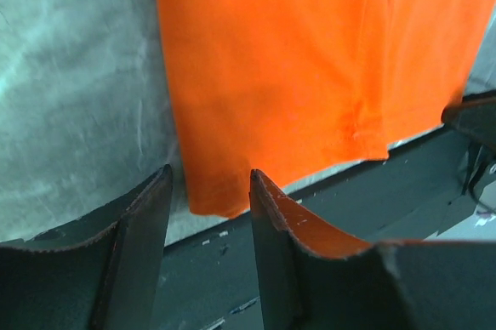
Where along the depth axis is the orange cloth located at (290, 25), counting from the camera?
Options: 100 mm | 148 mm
148 mm
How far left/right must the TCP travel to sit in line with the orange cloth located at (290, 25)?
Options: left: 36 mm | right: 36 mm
right: 36 mm
